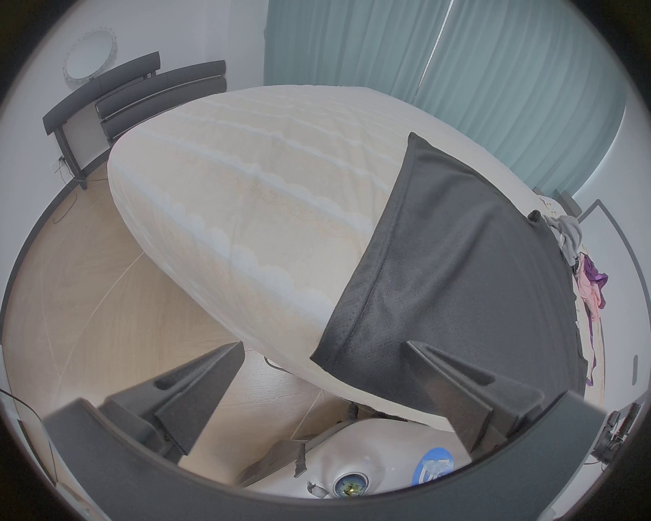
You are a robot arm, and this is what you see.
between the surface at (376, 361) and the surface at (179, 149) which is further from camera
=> surface at (179, 149)
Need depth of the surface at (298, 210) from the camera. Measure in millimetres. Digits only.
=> 139
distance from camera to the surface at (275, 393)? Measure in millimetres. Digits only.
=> 391
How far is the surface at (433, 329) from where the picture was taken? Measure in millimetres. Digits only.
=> 105
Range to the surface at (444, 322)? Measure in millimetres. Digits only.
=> 107
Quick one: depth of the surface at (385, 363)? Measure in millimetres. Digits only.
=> 95
